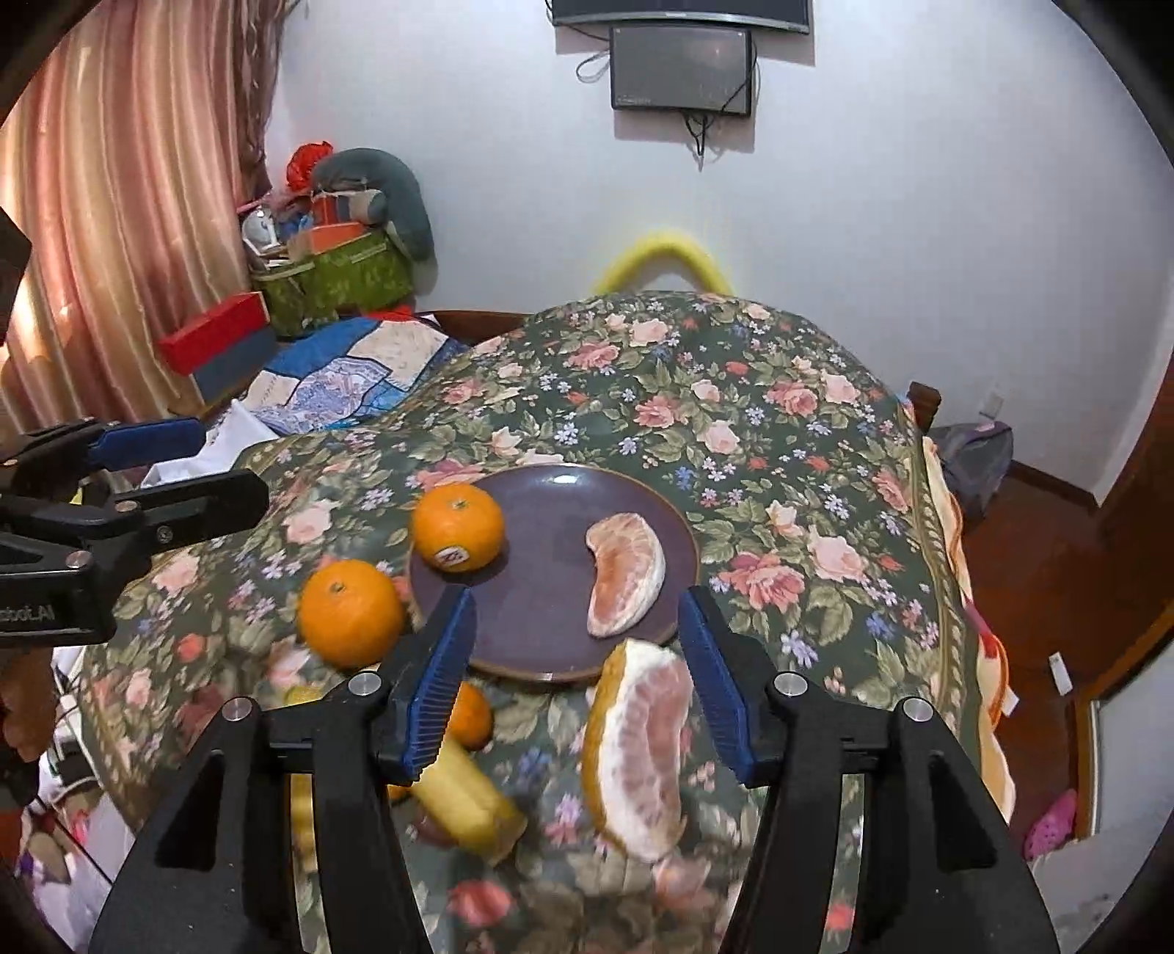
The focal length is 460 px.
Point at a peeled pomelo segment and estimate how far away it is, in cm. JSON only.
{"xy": [624, 572], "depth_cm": 27.5}
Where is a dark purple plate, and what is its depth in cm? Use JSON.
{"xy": [543, 646], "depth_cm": 25.2}
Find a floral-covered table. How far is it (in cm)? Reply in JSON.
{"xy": [734, 439], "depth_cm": 43.0}
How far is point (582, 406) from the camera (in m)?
0.458
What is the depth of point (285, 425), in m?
0.677
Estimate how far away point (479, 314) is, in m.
0.940
